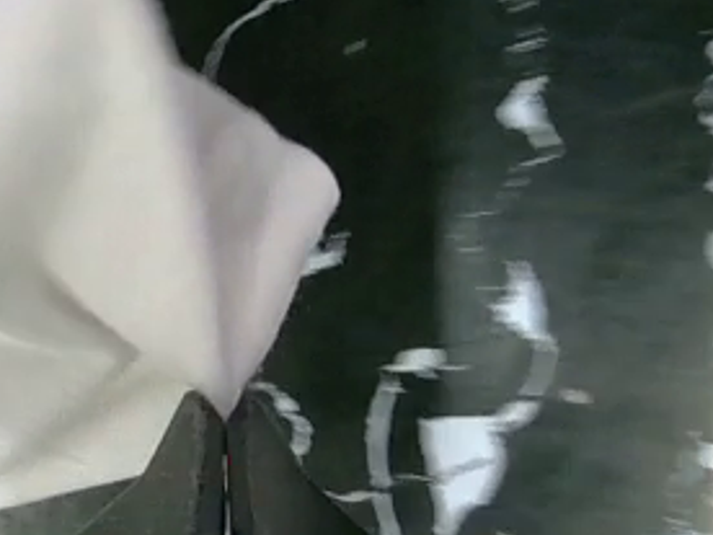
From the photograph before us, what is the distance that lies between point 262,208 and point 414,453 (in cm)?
5.8

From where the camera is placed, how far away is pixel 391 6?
17.4 centimetres

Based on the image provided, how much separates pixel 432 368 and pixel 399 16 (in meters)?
0.061

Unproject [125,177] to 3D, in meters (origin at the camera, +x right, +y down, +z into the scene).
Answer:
(-0.035, -0.013, 0.148)

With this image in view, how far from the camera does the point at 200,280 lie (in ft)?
0.485

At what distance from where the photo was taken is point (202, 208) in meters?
0.149

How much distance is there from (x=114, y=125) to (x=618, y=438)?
0.344 ft

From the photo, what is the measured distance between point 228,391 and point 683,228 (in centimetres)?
8.7

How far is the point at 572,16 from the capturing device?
175mm

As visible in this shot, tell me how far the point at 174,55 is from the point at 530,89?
0.061 meters

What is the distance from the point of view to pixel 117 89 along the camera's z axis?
0.148 meters

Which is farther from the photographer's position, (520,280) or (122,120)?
(520,280)

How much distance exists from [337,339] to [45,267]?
5.6 cm

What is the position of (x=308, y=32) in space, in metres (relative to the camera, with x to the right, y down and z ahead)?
(-0.008, -0.040, 0.173)

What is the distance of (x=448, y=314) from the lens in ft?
0.596

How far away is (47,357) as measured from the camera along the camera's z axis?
0.149 metres

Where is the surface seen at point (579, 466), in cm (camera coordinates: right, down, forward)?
(4.0, 3.6, 18.7)

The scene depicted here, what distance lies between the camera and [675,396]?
0.186 m

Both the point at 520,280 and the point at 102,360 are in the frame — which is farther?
the point at 520,280

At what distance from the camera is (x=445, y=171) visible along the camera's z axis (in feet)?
0.584
